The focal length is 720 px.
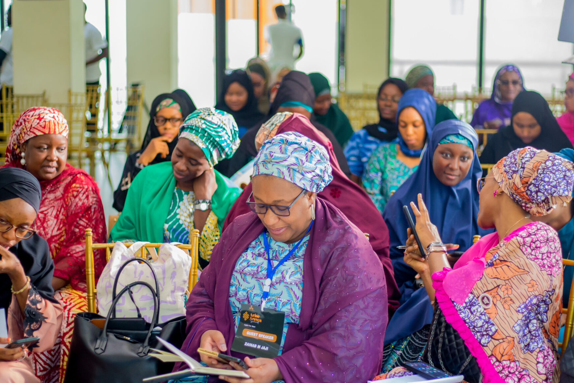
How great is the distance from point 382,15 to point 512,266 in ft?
27.3

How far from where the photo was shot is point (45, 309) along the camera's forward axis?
90.7 inches

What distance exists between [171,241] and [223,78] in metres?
7.90

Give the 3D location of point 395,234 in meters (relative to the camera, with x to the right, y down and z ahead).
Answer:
(0.46, 0.18, 3.03)

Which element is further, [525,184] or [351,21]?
[351,21]

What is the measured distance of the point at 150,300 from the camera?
2502 millimetres

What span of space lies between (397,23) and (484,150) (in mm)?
5727

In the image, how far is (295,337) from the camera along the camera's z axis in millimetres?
2039

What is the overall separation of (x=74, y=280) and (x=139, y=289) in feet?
1.50

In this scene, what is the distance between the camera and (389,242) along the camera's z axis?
286 centimetres

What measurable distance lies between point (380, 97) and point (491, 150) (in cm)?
113

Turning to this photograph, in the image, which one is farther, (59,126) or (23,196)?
(59,126)

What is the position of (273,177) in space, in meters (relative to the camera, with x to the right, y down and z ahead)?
(-0.04, -0.04, 2.02)

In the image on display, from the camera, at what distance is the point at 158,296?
2225 mm

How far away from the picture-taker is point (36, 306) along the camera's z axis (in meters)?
2.27

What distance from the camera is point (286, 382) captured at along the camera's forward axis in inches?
75.6

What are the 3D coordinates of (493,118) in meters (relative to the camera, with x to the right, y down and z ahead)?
(1.86, -0.66, 6.50)

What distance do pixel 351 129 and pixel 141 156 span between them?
254 centimetres

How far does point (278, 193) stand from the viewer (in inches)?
79.4

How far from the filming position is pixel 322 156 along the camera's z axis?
208cm

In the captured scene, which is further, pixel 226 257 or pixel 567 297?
pixel 567 297

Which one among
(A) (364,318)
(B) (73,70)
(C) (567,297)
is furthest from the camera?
(B) (73,70)

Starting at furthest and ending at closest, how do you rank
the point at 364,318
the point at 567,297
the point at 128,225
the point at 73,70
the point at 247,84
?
1. the point at 73,70
2. the point at 247,84
3. the point at 128,225
4. the point at 567,297
5. the point at 364,318
